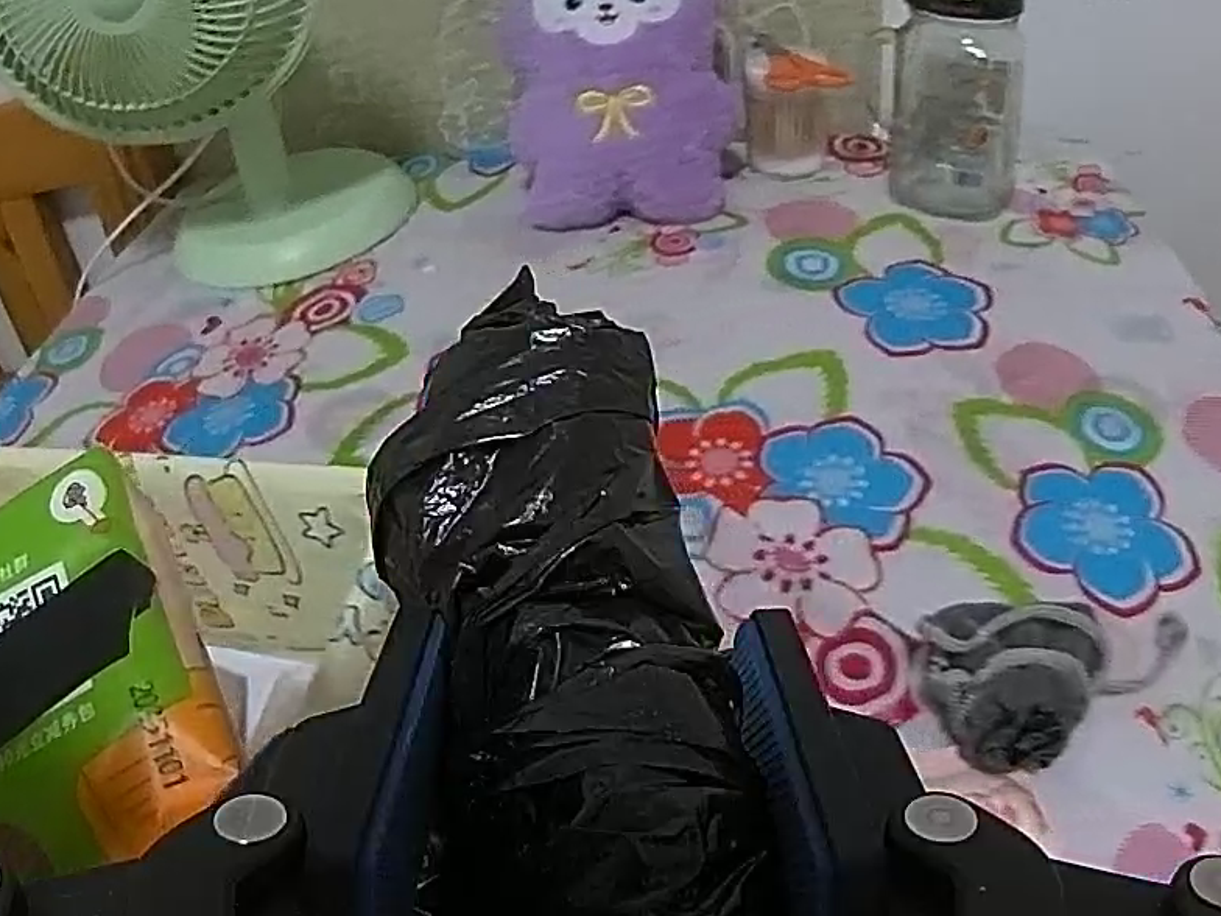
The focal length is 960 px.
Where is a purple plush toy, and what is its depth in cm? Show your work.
Location: (615, 58)
Edge pixels: (512, 70), (713, 51)
Apparent size = √((713 - 512)² + (70 - 51)²) = 202 px
Real size ≈ 12.4 cm
Depth = focal length · real size / apparent size = 960 · 12.4 / 202 = 58.9 cm
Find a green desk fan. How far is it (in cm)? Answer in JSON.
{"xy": [148, 13], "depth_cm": 42.5}
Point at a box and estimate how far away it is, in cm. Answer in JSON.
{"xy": [274, 527], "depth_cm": 28.1}
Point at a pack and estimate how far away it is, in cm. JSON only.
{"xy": [38, 653], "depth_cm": 12.2}
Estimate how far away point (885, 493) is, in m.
0.375
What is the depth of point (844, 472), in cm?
38.7
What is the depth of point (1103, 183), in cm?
57.2
